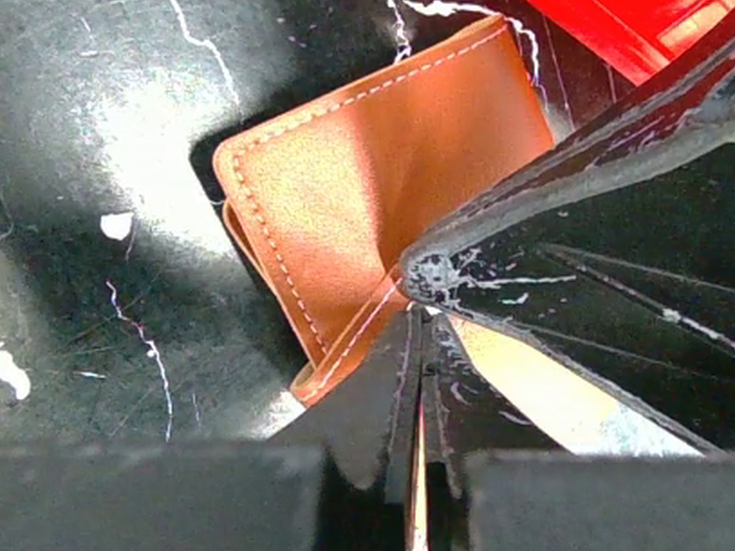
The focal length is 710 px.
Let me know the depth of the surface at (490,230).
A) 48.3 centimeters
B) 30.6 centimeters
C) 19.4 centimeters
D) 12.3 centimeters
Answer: D) 12.3 centimeters
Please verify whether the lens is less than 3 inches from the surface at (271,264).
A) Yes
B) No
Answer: B) No
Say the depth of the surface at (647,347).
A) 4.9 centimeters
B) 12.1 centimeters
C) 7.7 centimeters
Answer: B) 12.1 centimeters
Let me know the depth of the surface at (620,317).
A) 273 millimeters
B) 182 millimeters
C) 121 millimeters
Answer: C) 121 millimeters
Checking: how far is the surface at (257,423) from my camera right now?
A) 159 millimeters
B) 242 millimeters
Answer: A) 159 millimeters
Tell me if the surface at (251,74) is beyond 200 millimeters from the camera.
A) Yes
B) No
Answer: B) No
